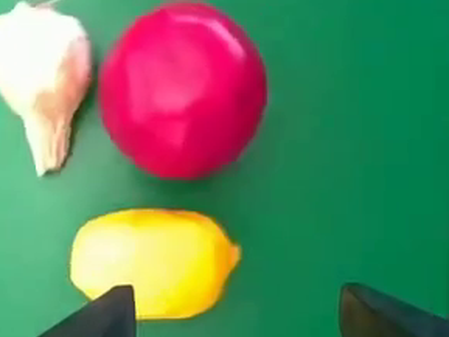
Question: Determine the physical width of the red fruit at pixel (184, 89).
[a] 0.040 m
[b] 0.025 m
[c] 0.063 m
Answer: c

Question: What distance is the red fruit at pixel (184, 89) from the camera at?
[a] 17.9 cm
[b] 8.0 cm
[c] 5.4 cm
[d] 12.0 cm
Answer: a

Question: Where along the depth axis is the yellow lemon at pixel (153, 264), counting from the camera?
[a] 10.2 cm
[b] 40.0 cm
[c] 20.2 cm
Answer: c

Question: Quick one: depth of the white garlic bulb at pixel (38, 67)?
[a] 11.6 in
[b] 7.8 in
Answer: b

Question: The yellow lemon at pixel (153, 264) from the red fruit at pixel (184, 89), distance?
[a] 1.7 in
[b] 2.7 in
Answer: b

